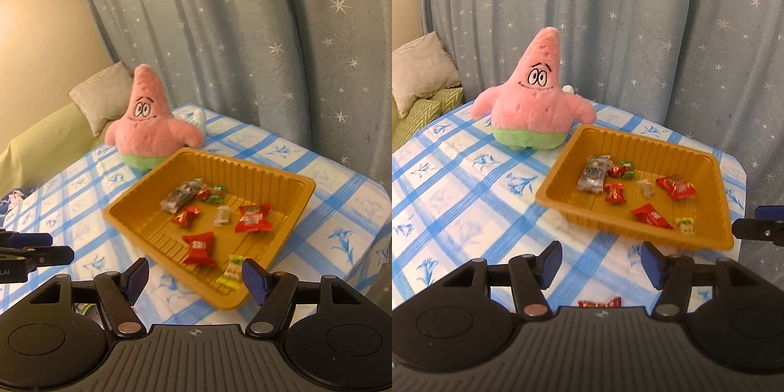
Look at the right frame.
To grasp the grey bar at (x=594, y=173), what opening width is needed? Report lengths in cm. Just the number. 4.1
which one closer to camera, the starred blue curtain at (x=728, y=75) or the golden plastic tray at (x=559, y=192)? golden plastic tray
Can you estimate how far the golden plastic tray at (x=559, y=192) is from the yellow-green candy at (x=686, y=225)? Report lengths in cm. Just the number. 20.7
